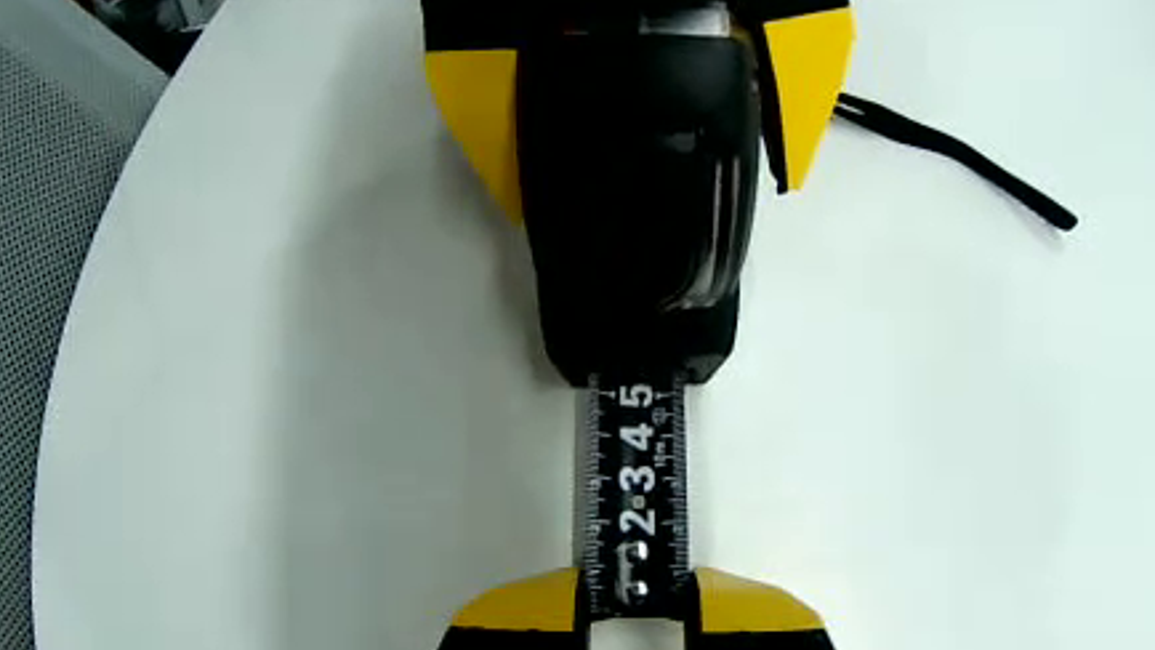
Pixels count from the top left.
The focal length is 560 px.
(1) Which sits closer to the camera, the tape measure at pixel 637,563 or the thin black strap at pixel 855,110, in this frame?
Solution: The tape measure
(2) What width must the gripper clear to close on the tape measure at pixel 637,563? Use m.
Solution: 0.023 m
